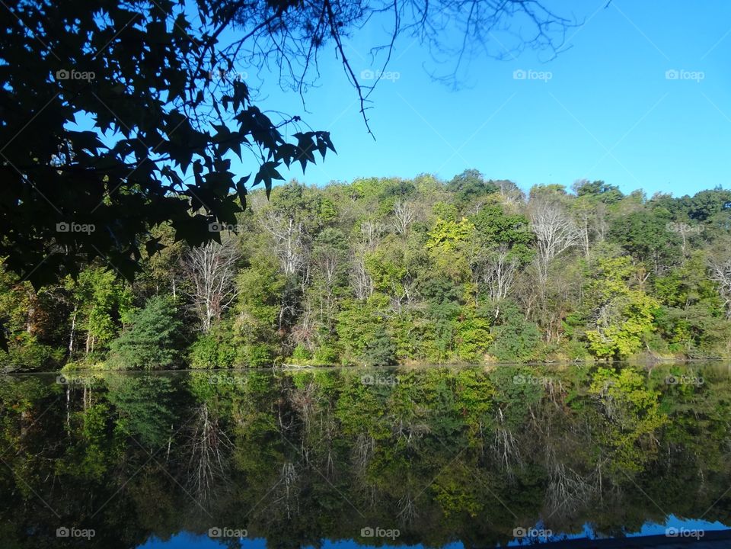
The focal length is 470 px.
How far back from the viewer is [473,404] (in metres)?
11.8

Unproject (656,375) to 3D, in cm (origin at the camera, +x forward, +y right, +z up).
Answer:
(2025, 1258, -436)

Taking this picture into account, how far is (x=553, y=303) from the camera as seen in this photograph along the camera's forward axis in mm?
30250

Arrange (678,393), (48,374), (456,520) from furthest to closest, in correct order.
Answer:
(48,374)
(678,393)
(456,520)

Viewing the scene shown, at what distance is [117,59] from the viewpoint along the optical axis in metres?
2.24

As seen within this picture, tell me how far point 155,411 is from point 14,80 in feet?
33.7

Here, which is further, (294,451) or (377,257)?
(377,257)

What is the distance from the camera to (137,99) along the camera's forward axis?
85.8 inches

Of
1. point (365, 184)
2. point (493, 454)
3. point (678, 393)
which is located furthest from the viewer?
point (365, 184)

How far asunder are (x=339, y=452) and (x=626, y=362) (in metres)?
26.8

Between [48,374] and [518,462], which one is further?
[48,374]

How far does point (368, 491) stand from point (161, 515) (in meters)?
2.30

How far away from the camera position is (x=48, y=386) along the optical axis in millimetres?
16078

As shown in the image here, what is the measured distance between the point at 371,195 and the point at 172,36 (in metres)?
45.1

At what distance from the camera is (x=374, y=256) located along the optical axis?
2881 cm

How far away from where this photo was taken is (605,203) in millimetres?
48875

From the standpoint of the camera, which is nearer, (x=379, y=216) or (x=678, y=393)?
(x=678, y=393)

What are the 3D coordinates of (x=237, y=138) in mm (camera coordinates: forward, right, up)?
(1924, -526, 558)

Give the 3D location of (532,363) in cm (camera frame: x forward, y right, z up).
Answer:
(2786, 993, -527)

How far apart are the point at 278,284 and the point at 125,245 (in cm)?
2557

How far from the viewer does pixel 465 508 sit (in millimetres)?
5141

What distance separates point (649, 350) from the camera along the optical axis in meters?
29.8

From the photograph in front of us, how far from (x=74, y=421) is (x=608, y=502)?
977 cm
